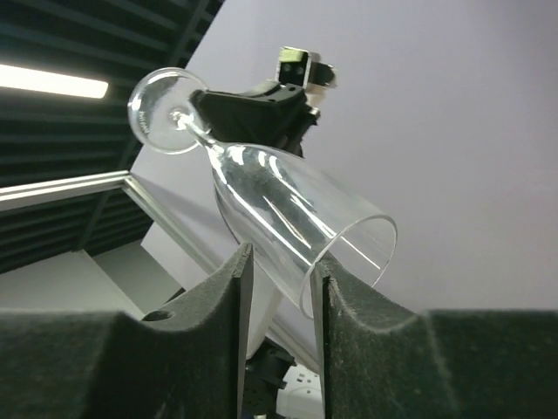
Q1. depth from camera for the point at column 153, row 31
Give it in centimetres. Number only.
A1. 249.9

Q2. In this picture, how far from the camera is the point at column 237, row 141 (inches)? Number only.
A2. 12.5

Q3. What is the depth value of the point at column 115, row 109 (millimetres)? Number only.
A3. 2783

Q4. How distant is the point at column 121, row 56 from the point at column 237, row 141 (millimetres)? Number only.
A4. 2652

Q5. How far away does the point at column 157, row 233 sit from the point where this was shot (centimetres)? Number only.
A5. 126.1

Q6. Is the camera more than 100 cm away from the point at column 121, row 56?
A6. Yes.

